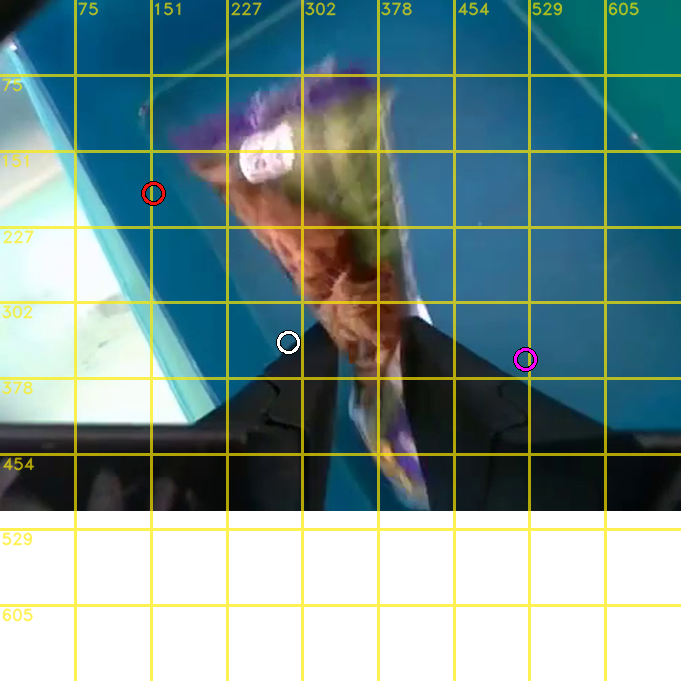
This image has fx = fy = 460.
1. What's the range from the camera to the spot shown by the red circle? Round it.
17 cm
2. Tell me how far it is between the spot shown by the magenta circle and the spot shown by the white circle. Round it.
9 cm
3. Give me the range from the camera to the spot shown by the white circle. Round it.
18 cm
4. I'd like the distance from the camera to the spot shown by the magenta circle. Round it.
17 cm
